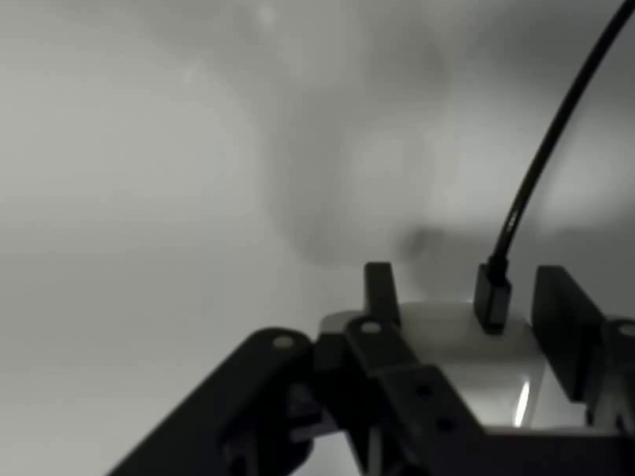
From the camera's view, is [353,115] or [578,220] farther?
[578,220]

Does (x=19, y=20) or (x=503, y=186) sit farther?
(x=503, y=186)

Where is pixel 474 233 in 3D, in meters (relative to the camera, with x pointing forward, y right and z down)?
(0.211, 0.059, -0.002)

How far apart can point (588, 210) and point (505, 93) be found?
0.059 metres

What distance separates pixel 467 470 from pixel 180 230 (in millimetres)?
149

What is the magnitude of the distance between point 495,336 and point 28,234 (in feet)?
0.505

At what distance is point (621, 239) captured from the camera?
0.217 m

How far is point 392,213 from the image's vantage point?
0.205 m

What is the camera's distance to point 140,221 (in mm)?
201

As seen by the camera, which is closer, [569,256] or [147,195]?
[147,195]

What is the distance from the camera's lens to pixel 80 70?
0.583 feet

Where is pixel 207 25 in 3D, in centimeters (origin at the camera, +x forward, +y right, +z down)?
(17.3, -3.2, -6.2)

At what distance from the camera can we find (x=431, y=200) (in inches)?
8.02

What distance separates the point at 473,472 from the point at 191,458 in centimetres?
4.2

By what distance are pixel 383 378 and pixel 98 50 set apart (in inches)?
5.23

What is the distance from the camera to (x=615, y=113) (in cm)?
19.2

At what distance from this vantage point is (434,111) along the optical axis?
7.41 inches

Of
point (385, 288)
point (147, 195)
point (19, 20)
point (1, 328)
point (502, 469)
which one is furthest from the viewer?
point (1, 328)

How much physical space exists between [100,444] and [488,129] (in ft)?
0.651

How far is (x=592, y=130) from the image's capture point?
0.195 meters

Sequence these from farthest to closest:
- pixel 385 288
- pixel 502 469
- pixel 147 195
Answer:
pixel 147 195 → pixel 385 288 → pixel 502 469

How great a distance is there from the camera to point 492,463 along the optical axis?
76 millimetres

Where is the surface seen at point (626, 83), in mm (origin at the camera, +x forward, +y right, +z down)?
(187, 104, -52)
